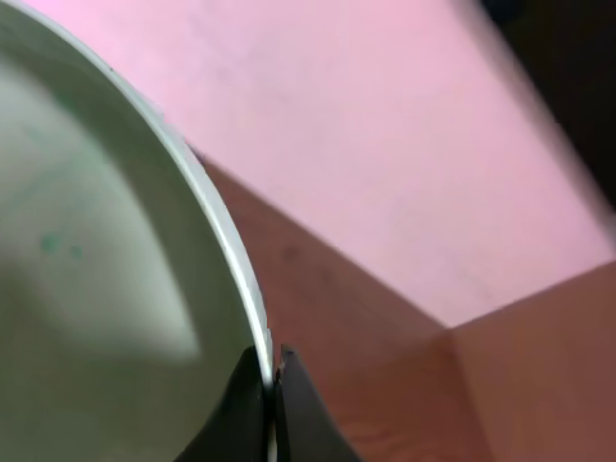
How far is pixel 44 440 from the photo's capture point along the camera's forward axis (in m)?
0.125

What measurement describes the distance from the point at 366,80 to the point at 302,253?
29.3 cm

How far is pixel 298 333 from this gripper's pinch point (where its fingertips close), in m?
0.492

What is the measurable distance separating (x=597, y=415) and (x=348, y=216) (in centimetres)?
54.4

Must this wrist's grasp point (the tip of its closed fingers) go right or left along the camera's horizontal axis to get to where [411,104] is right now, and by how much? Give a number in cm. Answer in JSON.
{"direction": "right", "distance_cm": 14.9}

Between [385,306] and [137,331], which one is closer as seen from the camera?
[137,331]

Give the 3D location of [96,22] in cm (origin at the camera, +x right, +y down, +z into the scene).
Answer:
(-23.7, -23.5, 44.2)

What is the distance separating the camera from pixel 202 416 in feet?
0.359

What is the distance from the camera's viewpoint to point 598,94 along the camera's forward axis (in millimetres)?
617

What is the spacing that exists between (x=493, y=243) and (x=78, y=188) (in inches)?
32.07

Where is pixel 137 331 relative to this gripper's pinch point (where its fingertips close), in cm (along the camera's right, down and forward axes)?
(-3.8, -0.6, 1.9)

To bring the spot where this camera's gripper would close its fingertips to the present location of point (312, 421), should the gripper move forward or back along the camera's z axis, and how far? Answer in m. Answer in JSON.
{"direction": "back", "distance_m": 0.032}

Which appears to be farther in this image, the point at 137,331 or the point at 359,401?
the point at 359,401

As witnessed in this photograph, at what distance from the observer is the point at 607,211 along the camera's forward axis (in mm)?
791

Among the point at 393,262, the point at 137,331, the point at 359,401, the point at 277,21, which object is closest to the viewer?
the point at 137,331

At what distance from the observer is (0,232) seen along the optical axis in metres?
0.118

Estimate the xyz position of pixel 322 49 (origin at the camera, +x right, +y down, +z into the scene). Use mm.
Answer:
(17, -220, 507)

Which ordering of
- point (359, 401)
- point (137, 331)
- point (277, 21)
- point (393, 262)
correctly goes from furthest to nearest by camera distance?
point (393, 262) > point (359, 401) > point (277, 21) > point (137, 331)

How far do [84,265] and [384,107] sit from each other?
52.2cm

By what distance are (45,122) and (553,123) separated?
2.282 feet

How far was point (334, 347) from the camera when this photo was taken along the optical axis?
62.6 centimetres

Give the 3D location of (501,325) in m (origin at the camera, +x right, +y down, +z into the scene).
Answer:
(0.415, 0.205, 0.950)

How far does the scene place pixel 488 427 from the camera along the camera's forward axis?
2.835 ft

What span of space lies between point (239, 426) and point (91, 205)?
0.080 meters

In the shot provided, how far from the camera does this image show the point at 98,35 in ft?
1.477

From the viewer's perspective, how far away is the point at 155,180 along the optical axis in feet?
0.338

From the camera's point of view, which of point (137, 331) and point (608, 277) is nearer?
point (137, 331)
